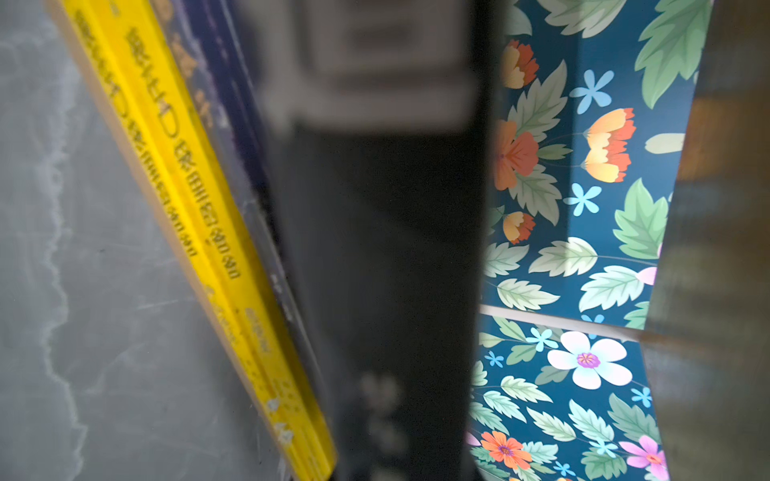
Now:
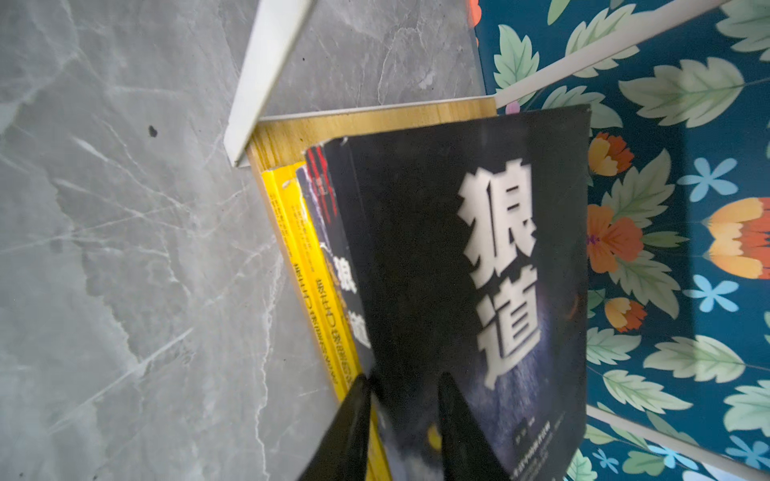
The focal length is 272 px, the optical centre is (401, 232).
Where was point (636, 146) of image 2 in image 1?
[541, 57]
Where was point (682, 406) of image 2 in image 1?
[552, 300]
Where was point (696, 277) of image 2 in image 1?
[573, 185]
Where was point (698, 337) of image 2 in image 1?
[569, 239]
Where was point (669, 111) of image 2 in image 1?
[570, 19]
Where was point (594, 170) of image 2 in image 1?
[504, 82]
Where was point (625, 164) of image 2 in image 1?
[530, 76]
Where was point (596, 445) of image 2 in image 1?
[488, 349]
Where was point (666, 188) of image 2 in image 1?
[560, 101]
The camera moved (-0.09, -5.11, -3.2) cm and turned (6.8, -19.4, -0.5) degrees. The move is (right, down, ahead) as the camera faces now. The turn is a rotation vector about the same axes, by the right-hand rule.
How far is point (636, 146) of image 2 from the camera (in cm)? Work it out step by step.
In image 1: (541, 57)
Lens distortion: small, but non-square pixels can throw off triangulation
Estimated depth: about 24.1 cm
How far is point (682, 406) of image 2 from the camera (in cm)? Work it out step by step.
In image 1: (552, 300)
Lens distortion: small, but non-square pixels can throw off triangulation
Estimated depth: about 27.6 cm
